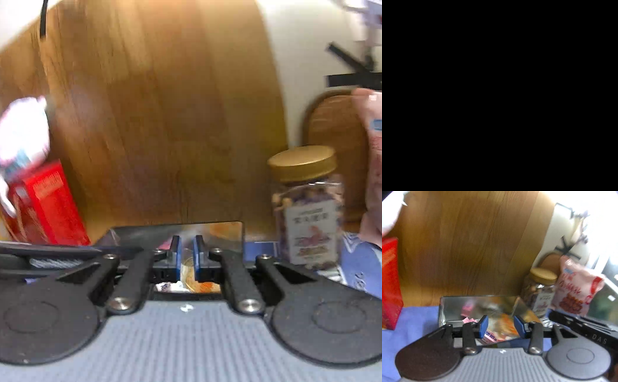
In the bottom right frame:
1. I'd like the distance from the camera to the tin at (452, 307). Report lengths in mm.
229 mm
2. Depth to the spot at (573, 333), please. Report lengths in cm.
8 cm
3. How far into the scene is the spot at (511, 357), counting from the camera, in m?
0.06 m
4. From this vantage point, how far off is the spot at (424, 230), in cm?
18 cm
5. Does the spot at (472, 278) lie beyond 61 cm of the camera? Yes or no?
No
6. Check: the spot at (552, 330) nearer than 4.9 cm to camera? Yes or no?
No
